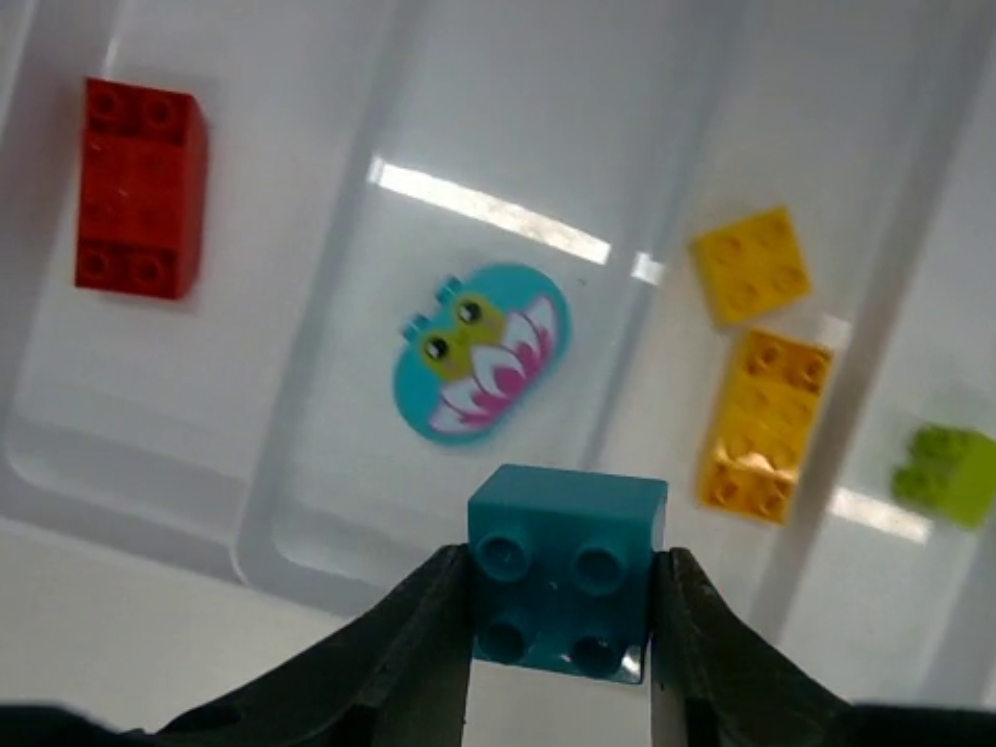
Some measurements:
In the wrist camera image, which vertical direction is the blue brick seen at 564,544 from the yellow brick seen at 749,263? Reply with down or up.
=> down
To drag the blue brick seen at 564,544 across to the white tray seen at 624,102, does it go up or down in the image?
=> up
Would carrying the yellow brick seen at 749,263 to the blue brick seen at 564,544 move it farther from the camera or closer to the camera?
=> closer
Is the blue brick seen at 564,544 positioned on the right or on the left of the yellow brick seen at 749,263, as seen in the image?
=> left
